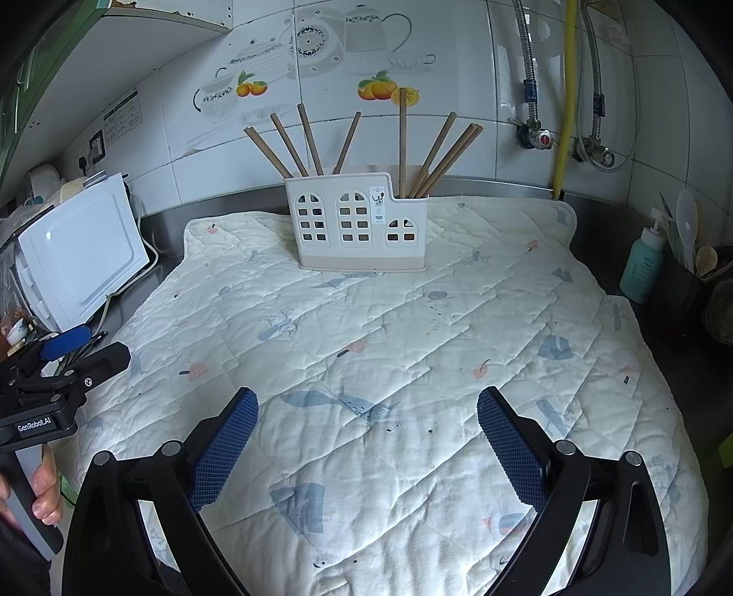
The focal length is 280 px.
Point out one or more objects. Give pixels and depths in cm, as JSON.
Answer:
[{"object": "quilt", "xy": [412, 330], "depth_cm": 29.5}]

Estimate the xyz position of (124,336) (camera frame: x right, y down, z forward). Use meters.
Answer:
(-0.375, 0.038, 0.319)

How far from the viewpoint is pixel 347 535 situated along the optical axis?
0.14m

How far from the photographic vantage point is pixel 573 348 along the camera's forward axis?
24.2cm

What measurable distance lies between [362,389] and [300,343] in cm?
9.1

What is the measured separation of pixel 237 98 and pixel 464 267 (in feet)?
1.66

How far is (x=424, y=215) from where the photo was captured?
34.9 centimetres

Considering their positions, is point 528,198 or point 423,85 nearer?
point 423,85

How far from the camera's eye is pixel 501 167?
0.40m

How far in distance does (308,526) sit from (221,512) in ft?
0.22

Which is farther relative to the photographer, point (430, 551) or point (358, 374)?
point (358, 374)

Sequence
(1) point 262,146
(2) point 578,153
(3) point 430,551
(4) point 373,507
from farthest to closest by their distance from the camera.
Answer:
(2) point 578,153, (1) point 262,146, (4) point 373,507, (3) point 430,551

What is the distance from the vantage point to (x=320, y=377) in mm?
253

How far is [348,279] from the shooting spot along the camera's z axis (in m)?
0.39

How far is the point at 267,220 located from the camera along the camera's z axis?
1.582 feet

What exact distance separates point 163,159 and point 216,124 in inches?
6.87

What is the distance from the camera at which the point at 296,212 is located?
371 mm

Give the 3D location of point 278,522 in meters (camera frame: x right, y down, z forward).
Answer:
(-0.059, 0.143, 0.146)
